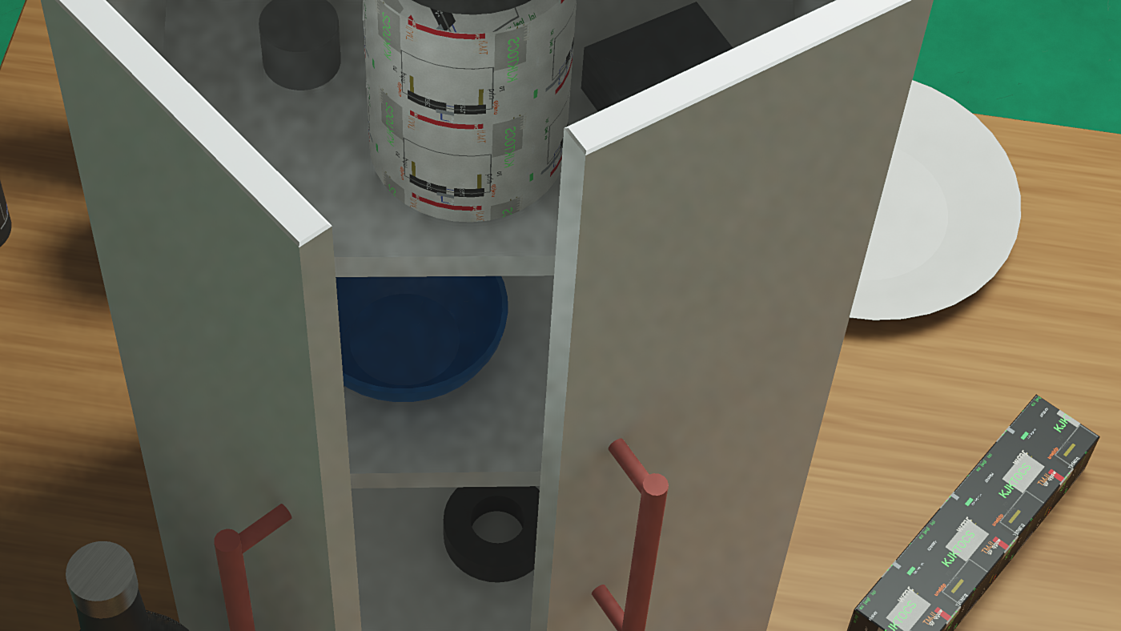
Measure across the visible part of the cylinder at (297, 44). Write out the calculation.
True span ~ 3.6 cm
Opposite edges: (261, 46), (339, 42)
Span in the image = sqrt((339 - 261)**2 + (46 - 42)**2) = 78 px
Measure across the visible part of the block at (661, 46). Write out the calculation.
True span ~ 6.7 cm
Opposite edges: (581, 84), (713, 22)
Span in the image = sqrt((713 - 581)**2 + (84 - 22)**2) = 146 px
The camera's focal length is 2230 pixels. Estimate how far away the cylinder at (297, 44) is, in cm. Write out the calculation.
Depth = focal length * true span / span in the image = 2230 * 3.6 / 78 = 102.9 cm
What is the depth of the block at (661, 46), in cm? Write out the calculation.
Depth = focal length * true span / span in the image = 2230 * 6.7 / 146 = 102.3 cm
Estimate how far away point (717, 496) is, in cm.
108.2
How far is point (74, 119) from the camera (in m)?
0.872
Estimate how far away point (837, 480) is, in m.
1.384
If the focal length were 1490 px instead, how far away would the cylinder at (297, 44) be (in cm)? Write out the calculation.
Depth = focal length * true span / span in the image = 1490 * 3.6 / 78 = 68.8 cm
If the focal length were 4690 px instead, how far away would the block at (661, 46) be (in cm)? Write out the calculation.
Depth = focal length * true span / span in the image = 4690 * 6.7 / 146 = 215.2 cm
